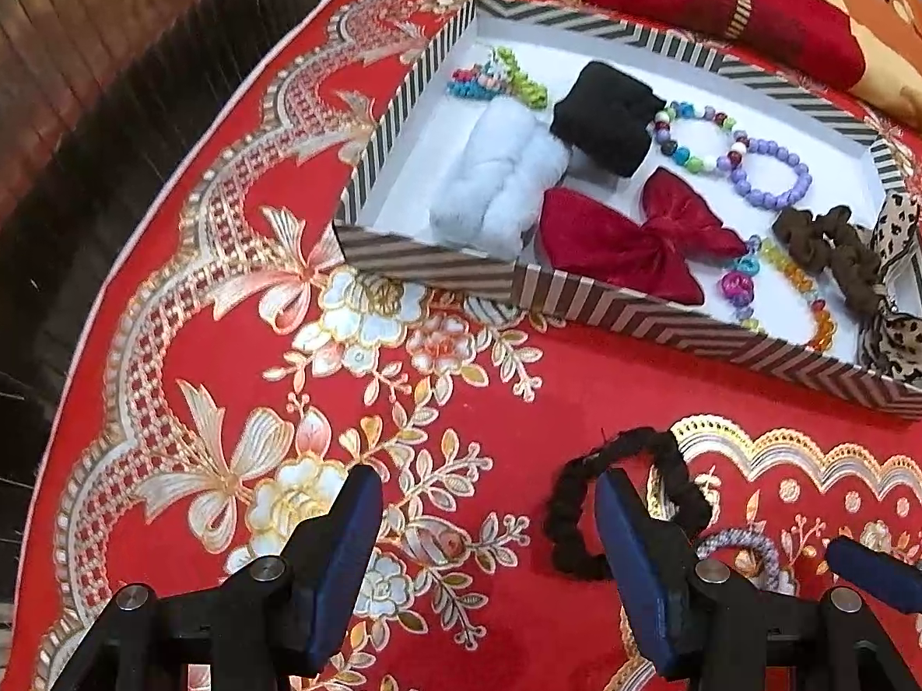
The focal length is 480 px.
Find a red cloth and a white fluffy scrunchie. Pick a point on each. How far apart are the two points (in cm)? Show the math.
Red cloth: at (585, 236), depth: about 19.8 cm
White fluffy scrunchie: at (512, 159), depth: about 19.4 cm
Gap in the image plane: about 4.6 cm
Depth gap = 19.8 - 19.4 = 0.4 cm
Straight-line distance = sqrt(gap in the image plane^2 + depth gap^2) = sqrt(4.6^2 + 0.4^2) = 4.6 cm
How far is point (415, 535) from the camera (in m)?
0.176
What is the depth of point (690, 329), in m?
0.183
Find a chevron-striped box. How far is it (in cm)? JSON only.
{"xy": [485, 19], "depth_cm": 27.7}
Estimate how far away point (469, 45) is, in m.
0.281
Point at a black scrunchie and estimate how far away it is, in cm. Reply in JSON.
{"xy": [563, 510], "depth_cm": 17.2}
